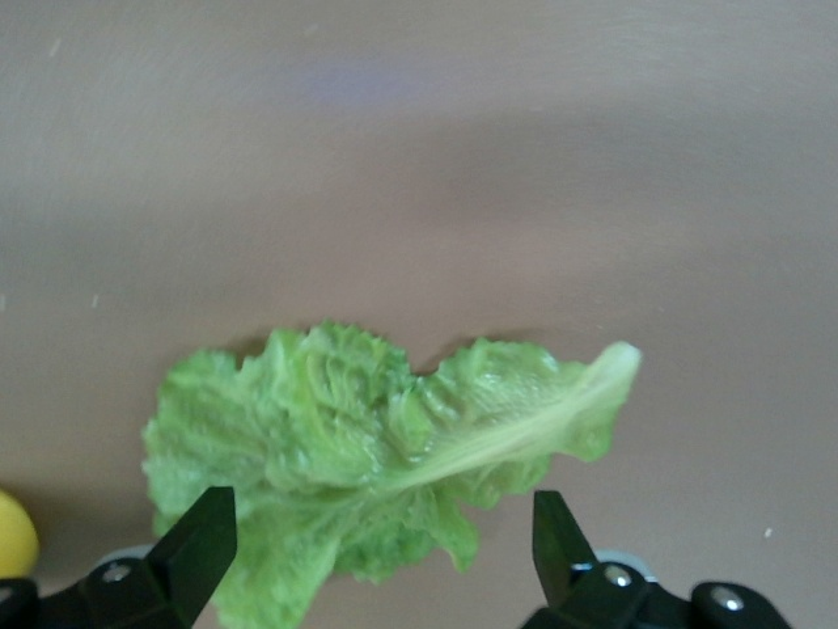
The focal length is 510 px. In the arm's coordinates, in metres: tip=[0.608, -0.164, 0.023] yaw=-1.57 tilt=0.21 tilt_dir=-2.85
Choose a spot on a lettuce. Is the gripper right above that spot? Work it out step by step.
Lettuce: at (354, 455)
Spot straight below the gripper: (388, 492)
Offset right in the picture ≈ -0.011 m
Offset up in the picture ≈ 0.011 m
Picture right, in the arm's axes = (cos(yaw), sin(yaw)) = (cos(-1.57), sin(-1.57)) = (0.001, -1.000)
Picture up, in the arm's axes = (-sin(yaw), cos(yaw)) = (1.000, 0.001)
Move = offset right × picture right + offset up × picture up = -0.011 × (0.001, -1.000) + 0.011 × (1.000, 0.001) = (0.011, 0.011) m
Target = tip + move = (0.608, -0.164) + (0.011, 0.011) = (0.619, -0.153) m
Distance to move = √(0.011² + 0.011²) = 0.016 m
Lined up (within 0.02 m)? 0.016 < 0.02, so yes
